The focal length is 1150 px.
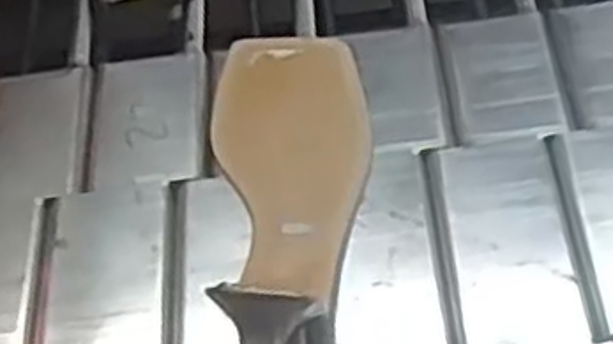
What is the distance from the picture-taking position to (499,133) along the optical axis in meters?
0.585

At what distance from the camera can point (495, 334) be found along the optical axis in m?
0.504

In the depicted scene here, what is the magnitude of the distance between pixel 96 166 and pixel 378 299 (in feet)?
0.567

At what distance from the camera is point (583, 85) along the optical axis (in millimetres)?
599

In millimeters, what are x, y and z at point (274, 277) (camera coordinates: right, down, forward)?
(-14, 49, 528)

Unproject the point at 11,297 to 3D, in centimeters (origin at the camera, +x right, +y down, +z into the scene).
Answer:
(-13.8, 5.9, 55.1)

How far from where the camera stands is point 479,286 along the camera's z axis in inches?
20.54

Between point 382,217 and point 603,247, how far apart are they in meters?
0.106

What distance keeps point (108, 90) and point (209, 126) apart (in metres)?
0.070

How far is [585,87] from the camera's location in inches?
23.57

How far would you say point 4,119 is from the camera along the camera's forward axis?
2.076 ft

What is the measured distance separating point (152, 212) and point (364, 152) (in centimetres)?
11.0

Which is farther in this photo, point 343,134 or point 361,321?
point 343,134

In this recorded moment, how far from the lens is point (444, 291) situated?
524mm

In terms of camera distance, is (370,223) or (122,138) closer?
(370,223)

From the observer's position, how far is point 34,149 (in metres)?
0.616

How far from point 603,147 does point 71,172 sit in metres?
0.272

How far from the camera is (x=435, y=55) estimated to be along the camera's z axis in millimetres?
631

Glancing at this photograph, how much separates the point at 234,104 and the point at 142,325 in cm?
13.8

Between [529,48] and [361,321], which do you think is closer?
[361,321]

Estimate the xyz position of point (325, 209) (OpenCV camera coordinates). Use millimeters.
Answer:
(9, 18, 556)
